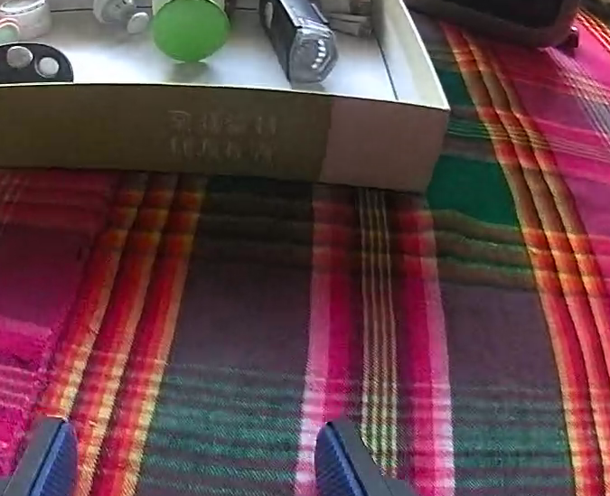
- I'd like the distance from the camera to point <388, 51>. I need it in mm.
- around 253mm
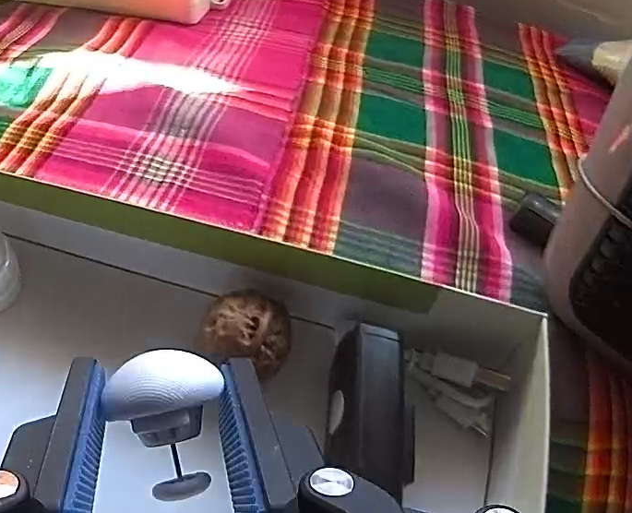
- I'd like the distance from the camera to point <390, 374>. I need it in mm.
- around 161mm
